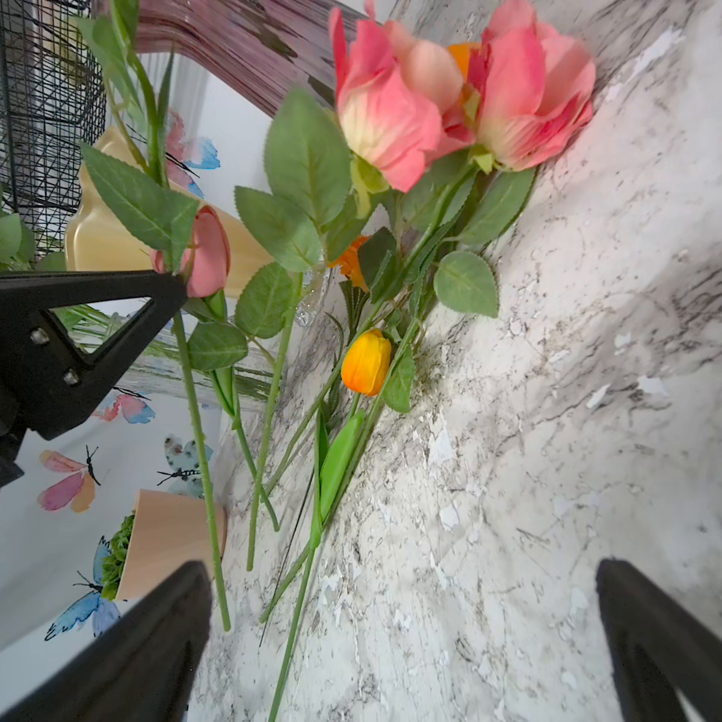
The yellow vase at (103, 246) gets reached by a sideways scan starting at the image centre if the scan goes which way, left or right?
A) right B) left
B

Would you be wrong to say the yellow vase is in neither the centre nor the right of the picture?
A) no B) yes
A

